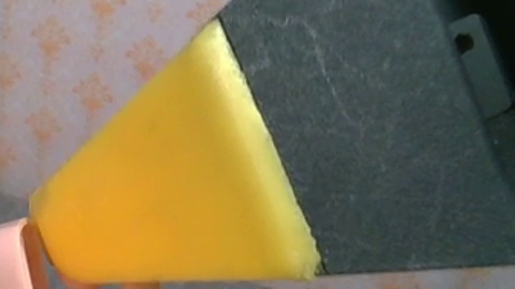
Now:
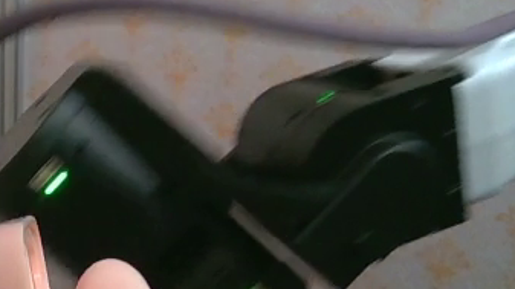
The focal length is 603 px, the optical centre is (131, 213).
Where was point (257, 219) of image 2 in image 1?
moved
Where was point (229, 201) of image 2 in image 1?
moved
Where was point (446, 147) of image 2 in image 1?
moved
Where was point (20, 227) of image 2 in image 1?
moved
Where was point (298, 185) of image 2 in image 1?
moved
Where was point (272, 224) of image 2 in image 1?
moved
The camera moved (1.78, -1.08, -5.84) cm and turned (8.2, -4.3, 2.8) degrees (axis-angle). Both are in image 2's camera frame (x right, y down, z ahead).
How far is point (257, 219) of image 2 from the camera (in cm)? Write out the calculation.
In image 1: it moved, so can't triangulate
Depth by eye ≈ 21.2 cm
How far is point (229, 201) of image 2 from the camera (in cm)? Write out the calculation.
In image 1: it moved, so can't triangulate
Depth by eye ≈ 21.5 cm
